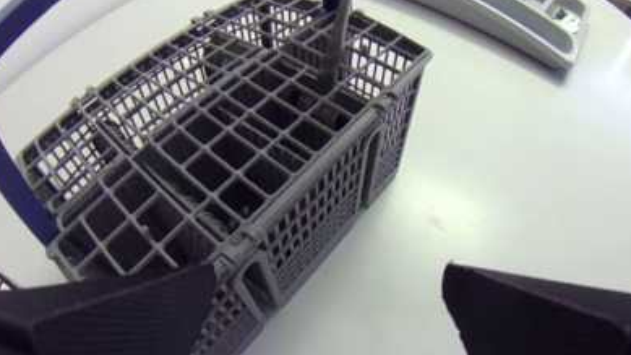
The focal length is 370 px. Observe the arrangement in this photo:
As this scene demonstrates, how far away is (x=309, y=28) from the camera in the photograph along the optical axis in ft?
0.698

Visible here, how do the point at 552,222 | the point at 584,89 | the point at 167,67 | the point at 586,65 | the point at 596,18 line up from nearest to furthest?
the point at 167,67
the point at 552,222
the point at 584,89
the point at 586,65
the point at 596,18

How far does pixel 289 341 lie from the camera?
221 millimetres

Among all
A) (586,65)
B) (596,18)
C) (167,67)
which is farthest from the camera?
(596,18)

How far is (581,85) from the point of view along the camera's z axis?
379 mm

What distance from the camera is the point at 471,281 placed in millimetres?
89

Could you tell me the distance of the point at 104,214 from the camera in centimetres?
14.3

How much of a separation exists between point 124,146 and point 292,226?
92mm

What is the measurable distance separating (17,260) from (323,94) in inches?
12.18

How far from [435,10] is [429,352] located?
44.3cm

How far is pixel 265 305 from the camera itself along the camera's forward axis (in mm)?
227

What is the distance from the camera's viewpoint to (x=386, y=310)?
232 mm

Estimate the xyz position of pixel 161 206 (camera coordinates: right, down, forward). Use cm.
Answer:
(-6.6, 1.2, 14.7)

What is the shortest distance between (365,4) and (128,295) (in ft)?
1.647

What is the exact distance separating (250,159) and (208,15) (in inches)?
5.29

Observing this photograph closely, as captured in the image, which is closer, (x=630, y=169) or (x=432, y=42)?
(x=630, y=169)

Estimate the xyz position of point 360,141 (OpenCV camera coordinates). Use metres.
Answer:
(0.023, -0.019, 0.189)

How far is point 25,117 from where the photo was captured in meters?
0.362

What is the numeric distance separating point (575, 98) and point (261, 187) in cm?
41.1

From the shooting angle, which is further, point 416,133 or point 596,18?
point 596,18

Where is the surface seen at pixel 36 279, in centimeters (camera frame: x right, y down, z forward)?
(-24.0, 8.6, 24.0)

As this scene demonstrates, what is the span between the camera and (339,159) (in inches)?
6.97
